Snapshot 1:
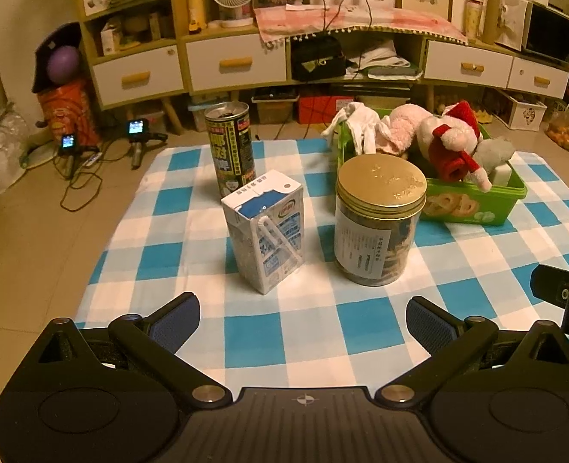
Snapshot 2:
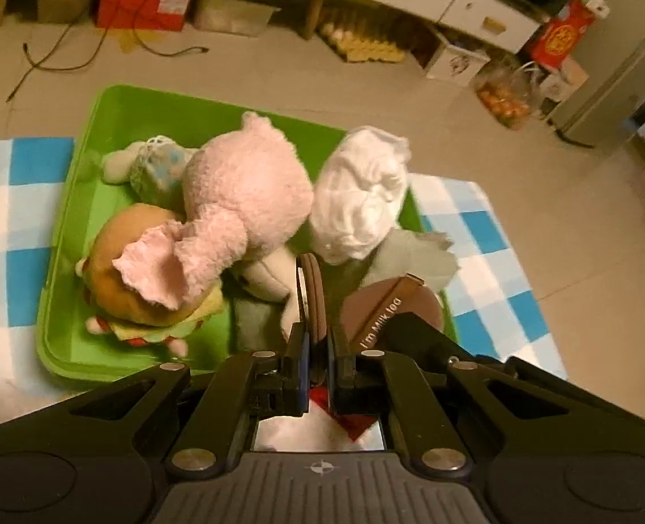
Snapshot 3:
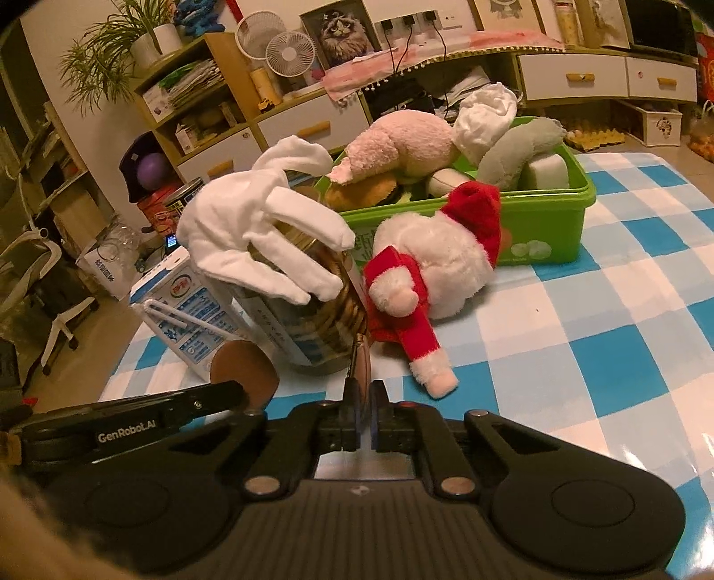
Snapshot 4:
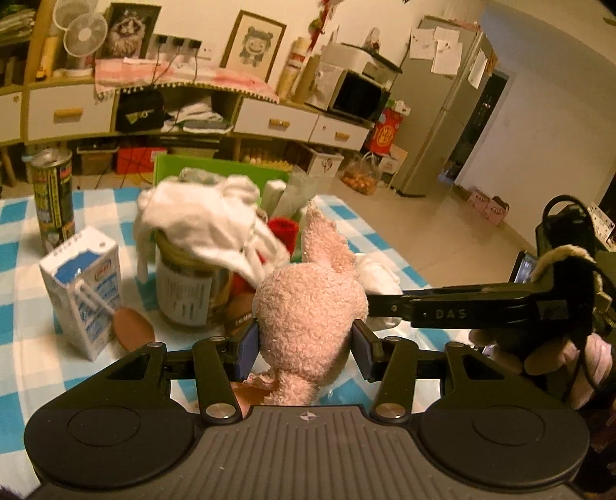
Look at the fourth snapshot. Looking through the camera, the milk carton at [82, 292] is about 16.7 centimetres away.
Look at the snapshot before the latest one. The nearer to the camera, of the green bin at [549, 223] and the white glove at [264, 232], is the white glove.
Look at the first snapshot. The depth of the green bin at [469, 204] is 34.8 centimetres.
